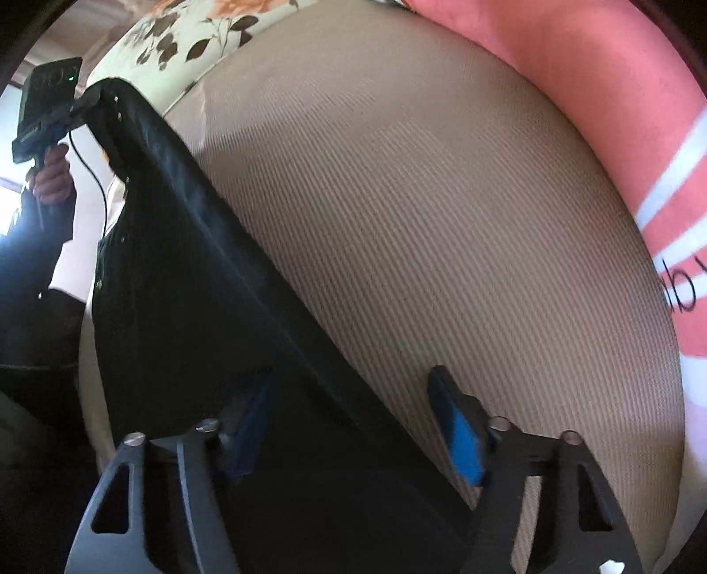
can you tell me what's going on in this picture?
a gripper is over some black fabric spread on a beige surface, while a hand on the left holds another dark device near the fabric's far end.
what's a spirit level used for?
it's used to check whether a surface is perfectly horizontal or vertical.
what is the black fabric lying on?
the black fabric is lying on a beige padded surface.
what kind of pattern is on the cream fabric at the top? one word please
floral
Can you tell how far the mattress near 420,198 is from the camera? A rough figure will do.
4 inches
